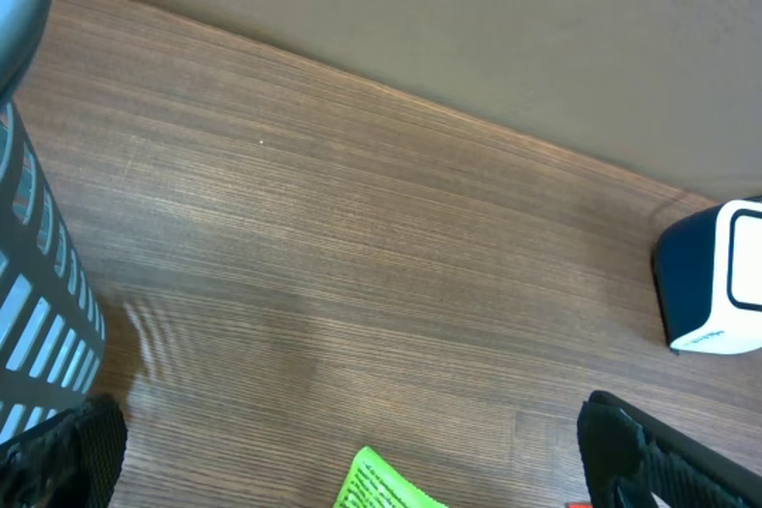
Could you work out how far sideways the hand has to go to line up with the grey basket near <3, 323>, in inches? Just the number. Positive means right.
-4.6
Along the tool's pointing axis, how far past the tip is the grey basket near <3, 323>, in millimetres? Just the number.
56
